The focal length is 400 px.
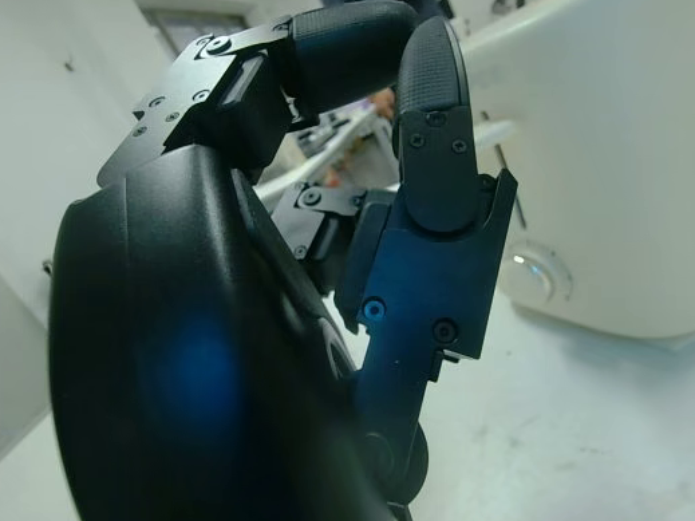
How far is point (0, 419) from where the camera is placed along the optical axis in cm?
146.7

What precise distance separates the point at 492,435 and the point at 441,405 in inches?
1.49

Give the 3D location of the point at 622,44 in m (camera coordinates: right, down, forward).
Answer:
(0.099, -0.078, 0.139)

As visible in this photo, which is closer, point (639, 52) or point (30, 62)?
point (639, 52)

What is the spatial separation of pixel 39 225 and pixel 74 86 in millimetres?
867

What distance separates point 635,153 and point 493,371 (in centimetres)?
14.3

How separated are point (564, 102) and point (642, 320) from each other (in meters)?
0.116

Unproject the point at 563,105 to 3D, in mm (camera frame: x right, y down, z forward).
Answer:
(87, -63, 158)

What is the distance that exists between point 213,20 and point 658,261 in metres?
4.317

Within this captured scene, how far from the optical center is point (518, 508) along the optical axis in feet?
0.575

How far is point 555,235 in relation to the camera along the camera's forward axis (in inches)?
7.75

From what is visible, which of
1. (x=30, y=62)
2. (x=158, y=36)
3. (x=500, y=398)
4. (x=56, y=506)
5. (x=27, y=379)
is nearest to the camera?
(x=500, y=398)

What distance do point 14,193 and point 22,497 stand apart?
182.0 cm

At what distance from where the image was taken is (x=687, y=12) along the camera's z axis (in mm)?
136

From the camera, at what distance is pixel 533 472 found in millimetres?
185

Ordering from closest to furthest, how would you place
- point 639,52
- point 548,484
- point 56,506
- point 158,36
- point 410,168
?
1. point 410,168
2. point 639,52
3. point 548,484
4. point 56,506
5. point 158,36

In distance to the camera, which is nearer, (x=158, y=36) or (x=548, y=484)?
(x=548, y=484)

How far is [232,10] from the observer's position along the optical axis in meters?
3.792

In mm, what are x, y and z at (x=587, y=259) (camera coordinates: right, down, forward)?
(117, -1, 192)

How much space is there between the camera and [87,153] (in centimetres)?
214.5

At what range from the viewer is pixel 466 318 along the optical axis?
0.258 feet

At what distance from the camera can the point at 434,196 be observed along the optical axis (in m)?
0.080

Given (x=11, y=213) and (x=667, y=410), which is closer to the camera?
(x=667, y=410)
